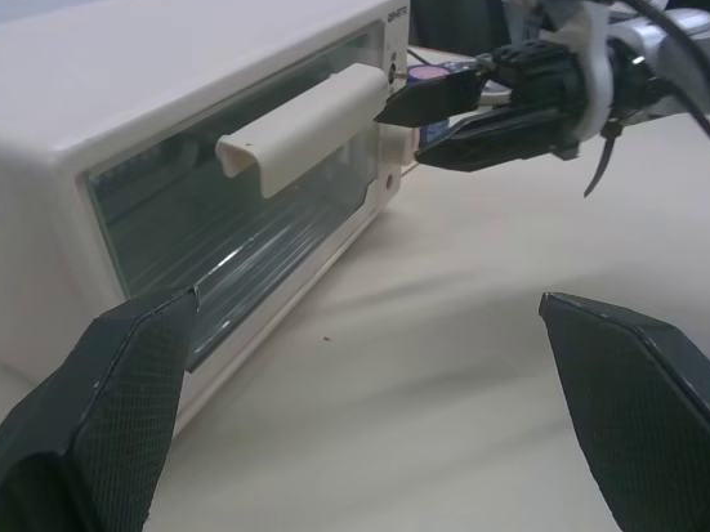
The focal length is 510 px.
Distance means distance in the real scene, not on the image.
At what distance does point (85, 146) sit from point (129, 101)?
0.027 m

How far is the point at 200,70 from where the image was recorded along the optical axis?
21.3 centimetres

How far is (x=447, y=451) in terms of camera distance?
28.0 cm

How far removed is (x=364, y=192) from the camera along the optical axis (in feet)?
1.330

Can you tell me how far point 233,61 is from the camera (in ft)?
0.734

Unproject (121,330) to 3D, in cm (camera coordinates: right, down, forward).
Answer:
(-3.3, 0.9, 7.1)

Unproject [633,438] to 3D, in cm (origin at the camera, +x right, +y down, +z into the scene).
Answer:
(4.0, 2.5, 7.4)

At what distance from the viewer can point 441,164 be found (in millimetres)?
290

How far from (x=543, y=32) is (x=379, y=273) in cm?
20.2

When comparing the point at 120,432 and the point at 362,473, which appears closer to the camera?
the point at 120,432

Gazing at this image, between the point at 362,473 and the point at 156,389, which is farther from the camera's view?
the point at 362,473

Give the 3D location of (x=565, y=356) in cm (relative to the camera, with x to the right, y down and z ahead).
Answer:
(3.9, 1.7, 9.5)

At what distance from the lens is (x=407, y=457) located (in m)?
0.278

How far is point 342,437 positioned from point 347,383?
3.9 cm

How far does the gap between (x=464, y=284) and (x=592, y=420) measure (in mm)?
314

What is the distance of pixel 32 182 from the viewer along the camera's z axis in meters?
0.168

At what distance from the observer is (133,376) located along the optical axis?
69mm

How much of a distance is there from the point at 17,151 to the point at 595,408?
0.608ft

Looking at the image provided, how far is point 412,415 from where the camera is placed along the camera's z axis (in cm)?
30.0

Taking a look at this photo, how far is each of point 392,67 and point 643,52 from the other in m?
0.148

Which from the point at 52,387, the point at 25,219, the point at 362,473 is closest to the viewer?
the point at 52,387

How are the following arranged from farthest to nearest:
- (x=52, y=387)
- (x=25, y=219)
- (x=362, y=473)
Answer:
(x=362, y=473) > (x=25, y=219) > (x=52, y=387)

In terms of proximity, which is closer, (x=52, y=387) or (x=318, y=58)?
(x=52, y=387)
